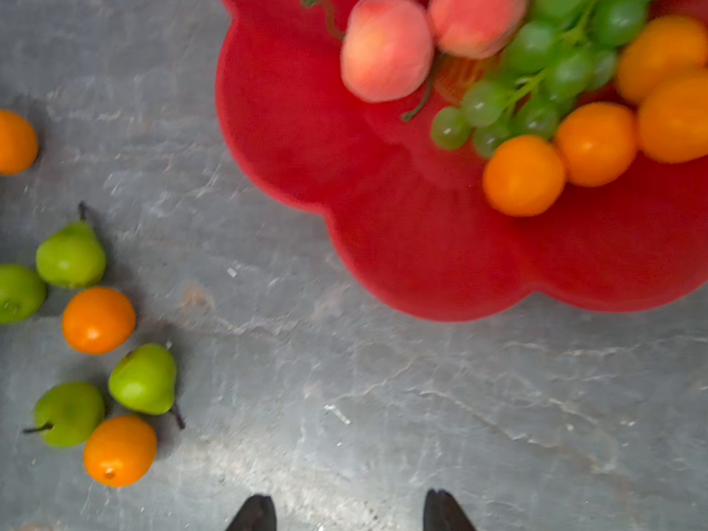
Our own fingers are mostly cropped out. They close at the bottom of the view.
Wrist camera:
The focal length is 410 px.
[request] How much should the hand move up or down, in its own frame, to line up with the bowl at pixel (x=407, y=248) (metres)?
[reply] up by 0.022 m
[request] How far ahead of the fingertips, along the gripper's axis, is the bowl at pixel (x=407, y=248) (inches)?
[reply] 4.0 in
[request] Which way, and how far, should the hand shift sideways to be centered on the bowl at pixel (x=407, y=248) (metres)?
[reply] right by 0.024 m
